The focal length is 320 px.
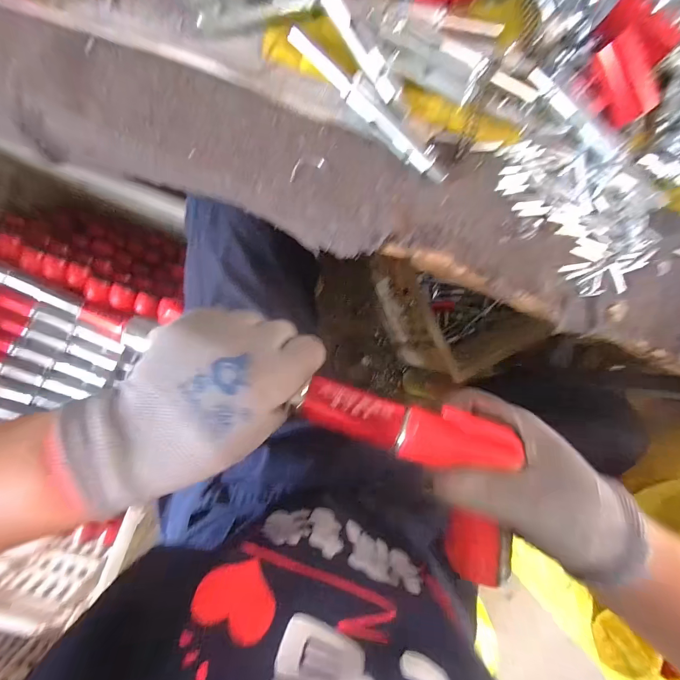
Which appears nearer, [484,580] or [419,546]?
[484,580]

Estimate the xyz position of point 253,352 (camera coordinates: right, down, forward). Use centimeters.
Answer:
(-4.5, 0.7, 16.7)

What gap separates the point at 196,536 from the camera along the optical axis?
0.316 metres

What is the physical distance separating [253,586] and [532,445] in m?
0.179

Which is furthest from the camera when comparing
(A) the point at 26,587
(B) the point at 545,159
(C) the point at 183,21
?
(A) the point at 26,587

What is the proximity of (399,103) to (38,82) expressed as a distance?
263 mm

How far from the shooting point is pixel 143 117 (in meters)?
0.236

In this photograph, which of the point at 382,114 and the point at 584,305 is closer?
the point at 382,114

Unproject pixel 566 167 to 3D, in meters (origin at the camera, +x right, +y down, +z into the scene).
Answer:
(0.199, -0.151, 0.281)

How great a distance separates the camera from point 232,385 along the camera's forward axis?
0.517 ft

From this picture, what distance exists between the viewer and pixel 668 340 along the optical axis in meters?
0.296

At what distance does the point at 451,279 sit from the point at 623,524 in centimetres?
19.2

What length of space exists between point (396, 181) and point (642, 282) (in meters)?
0.241

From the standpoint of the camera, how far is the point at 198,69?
0.242 m

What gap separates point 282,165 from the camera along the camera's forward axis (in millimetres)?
252

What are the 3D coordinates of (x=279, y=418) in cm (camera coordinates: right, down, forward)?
(-3.9, 5.0, 20.5)

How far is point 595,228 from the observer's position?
0.928 ft

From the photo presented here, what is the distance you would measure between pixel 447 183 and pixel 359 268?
0.533 meters

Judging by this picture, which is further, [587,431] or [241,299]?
[587,431]

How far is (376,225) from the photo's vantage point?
0.257 metres

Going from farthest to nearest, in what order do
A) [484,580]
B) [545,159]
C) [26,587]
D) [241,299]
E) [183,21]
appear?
[26,587] > [241,299] > [545,159] > [183,21] > [484,580]

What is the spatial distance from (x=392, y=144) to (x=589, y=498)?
0.272 metres

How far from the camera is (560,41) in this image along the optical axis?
0.915 feet
